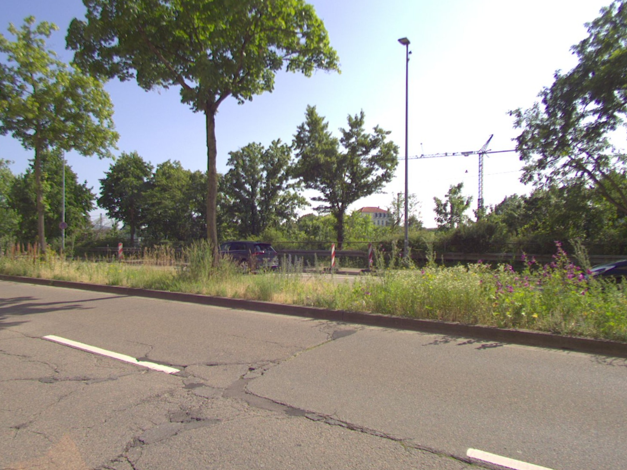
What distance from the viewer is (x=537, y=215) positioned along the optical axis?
25679 millimetres

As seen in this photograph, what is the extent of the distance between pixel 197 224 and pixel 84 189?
1499 cm

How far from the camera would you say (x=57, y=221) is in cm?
4038

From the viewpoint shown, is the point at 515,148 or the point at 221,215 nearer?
the point at 515,148

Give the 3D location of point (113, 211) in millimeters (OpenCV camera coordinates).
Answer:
(-16647, -1877, 34894)

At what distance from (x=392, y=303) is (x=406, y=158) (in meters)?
13.8

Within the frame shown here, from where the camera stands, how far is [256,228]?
95.9 ft

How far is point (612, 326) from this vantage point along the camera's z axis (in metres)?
6.35

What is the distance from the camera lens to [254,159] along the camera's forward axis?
3036 cm

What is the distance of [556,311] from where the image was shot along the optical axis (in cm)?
662

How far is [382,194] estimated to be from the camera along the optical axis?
2463cm

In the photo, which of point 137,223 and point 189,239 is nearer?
point 189,239

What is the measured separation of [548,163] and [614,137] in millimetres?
2982

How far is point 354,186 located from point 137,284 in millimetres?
13947

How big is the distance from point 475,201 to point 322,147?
28.7ft

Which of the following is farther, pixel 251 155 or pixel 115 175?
pixel 115 175

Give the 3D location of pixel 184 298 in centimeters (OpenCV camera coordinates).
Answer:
(-288, 136, 942)

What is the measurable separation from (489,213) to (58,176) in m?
39.6

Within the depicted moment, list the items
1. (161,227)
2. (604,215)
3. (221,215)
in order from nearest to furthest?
(604,215) < (221,215) < (161,227)

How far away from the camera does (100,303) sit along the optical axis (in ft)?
33.6

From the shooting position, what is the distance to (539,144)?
67.6ft

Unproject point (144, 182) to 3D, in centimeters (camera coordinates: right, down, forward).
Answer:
(-1400, -426, 3491)

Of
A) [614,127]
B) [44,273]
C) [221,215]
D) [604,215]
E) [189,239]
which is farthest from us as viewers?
[189,239]
